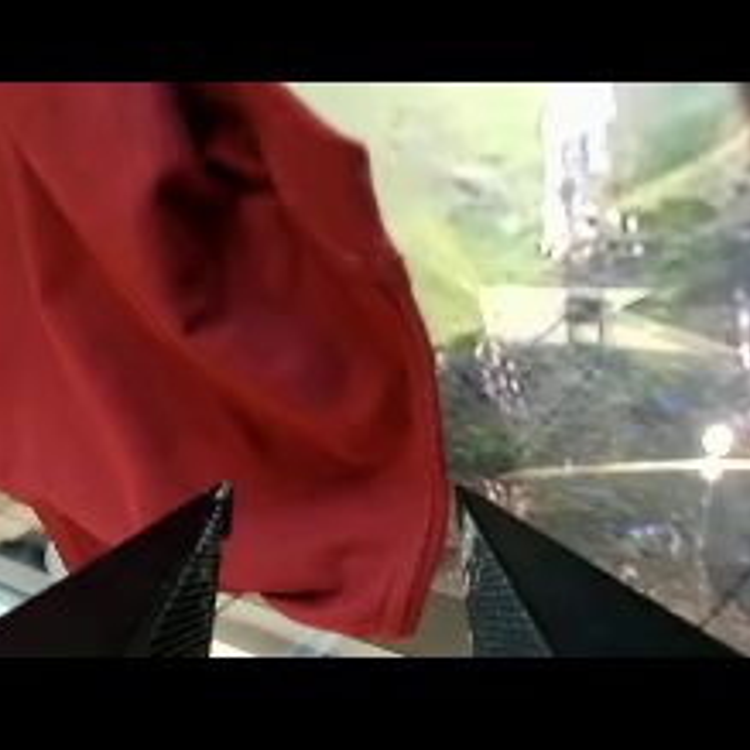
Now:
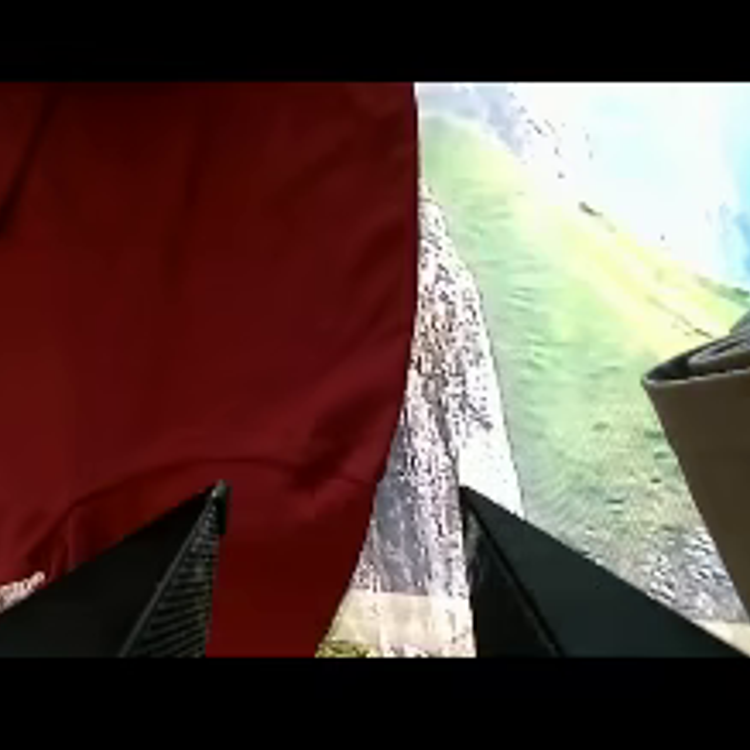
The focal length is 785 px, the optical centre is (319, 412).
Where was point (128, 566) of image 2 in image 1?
on the gripper
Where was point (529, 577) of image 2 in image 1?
on the gripper
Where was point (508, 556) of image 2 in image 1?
on the gripper
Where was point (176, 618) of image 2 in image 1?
on the gripper
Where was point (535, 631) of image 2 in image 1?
on the gripper
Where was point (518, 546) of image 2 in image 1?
on the gripper
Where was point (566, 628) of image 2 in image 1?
on the gripper
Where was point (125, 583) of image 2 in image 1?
on the gripper
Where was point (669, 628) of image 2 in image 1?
on the gripper
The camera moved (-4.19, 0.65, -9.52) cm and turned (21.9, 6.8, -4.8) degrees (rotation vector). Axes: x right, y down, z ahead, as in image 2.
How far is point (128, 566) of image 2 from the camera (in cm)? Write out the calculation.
In image 1: it moves with the camera, so can't triangulate
Estimated depth ~ 12.4 cm
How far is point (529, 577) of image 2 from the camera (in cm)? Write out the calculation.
In image 1: it moves with the camera, so can't triangulate
Estimated depth ~ 12.4 cm
